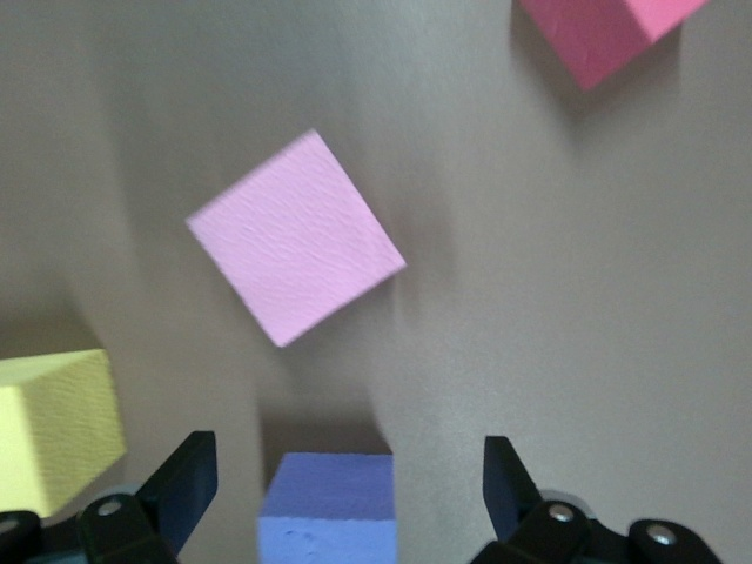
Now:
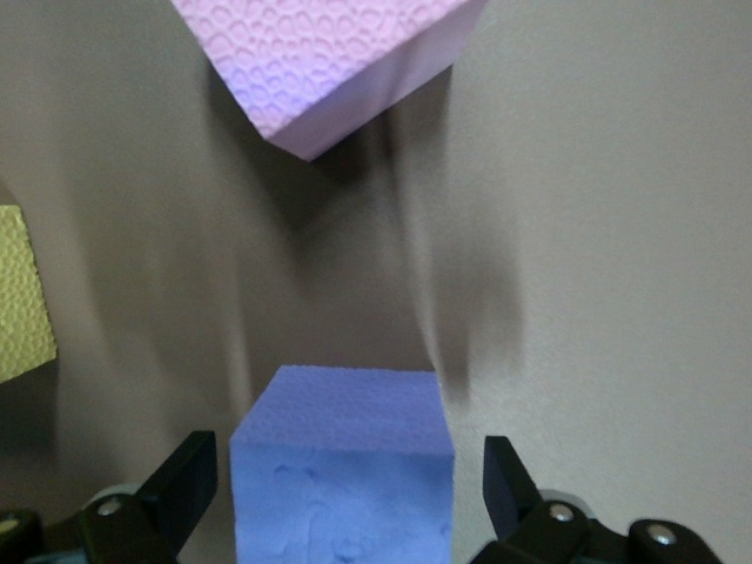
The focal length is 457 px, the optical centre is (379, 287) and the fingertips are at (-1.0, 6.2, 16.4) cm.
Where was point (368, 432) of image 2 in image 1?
[344, 506]
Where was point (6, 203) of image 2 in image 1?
[98, 348]
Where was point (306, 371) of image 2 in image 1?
[303, 457]
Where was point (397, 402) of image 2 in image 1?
[364, 482]
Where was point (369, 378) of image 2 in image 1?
[346, 462]
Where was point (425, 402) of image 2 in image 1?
[383, 481]
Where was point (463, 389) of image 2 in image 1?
[412, 467]
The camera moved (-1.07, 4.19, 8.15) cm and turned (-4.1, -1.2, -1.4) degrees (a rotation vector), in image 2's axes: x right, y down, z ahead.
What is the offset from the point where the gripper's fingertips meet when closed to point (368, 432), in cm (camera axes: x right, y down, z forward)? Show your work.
In image 1: (344, 506)
Lens distortion: small
With the camera's turn undone = (344, 506) rotated by (4.1, 1.2, 1.4) degrees = (350, 466)
Shift in y = 466 − 432 = 34 px
Pixels from centre = 466 − 287 = 179 px
Depth = (focal length × move down − pixels from centre × move ahead) ÷ shift = (457 × 4.19 − 179 × 8.15) ÷ 34 = (1914.83 − 1458.85) ÷ 34 = 455.98 ÷ 34 = 13.4 cm
Right of the camera = (x − centre x) × depth ÷ focal length = (368 − 379) × 13.4 ÷ 457 = -0.3 cm
Down from the camera = (y − centre y) × depth ÷ focal length = (432 − 287) × 13.4 ÷ 457 = 4.3 cm
Offset = (right, down, depth) − fingertips = (-0.3, 4.3, 13.4) − (-1.0, 6.2, 16.4) = (0.7, -1.9, -3.0) cm
Between the fingers? no
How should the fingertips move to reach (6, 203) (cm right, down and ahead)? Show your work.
In image 1: (98, 348)
Lens distortion: small
With the camera's turn undone = (98, 348) rotated by (4.1, 1.2, 1.4) degrees = (112, 308)
Shift in x = 112 − 6 = 106 px
Pixels from centre = 112 − 379 = -267 px
Depth = (focal length × move right − pixels from centre × move ahead) ÷ shift = (457 × (-1.07) − (-267) × 8.15) ÷ 106 = (-488.99 − (-2176.05)) ÷ 106 = 1687.06 ÷ 106 = 15.9 cm
Right of the camera = (x − centre x) × depth ÷ focal length = (6 − 379) × 15.9 ÷ 457 = -13.0 cm
Down from the camera = (y − centre y) × depth ÷ focal length = (203 − 287) × 15.9 ÷ 457 = -2.9 cm
Offset = (right, down, depth) − fingertips = (-13.0, -2.9, 15.9) − (-1.0, 6.2, 16.4) = (-12.0, -9.1, -0.5) cm
Between the fingers? no
